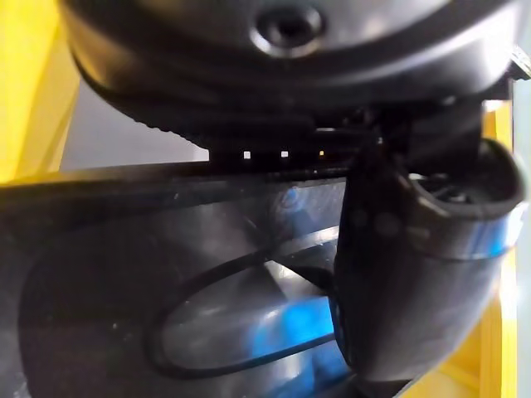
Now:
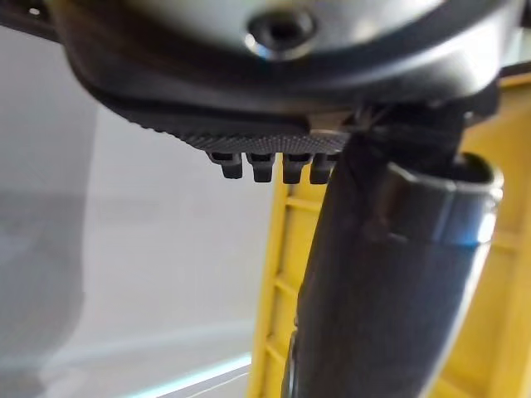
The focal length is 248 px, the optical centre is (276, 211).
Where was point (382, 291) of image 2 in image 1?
on the gripper
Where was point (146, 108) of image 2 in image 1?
on the gripper
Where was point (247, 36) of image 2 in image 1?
moved
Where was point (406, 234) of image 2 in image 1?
on the gripper
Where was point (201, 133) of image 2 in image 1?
on the gripper
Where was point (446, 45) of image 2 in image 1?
on the gripper
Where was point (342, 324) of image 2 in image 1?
on the gripper
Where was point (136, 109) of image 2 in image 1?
on the gripper
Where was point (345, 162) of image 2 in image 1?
on the gripper
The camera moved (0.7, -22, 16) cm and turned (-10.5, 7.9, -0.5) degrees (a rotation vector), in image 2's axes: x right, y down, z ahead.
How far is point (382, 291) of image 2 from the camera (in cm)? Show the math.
In image 1: it moves with the camera, so can't triangulate
Estimated depth ≈ 5.7 cm
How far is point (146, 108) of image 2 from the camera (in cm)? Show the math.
In image 1: it moves with the camera, so can't triangulate
Estimated depth ≈ 5.3 cm
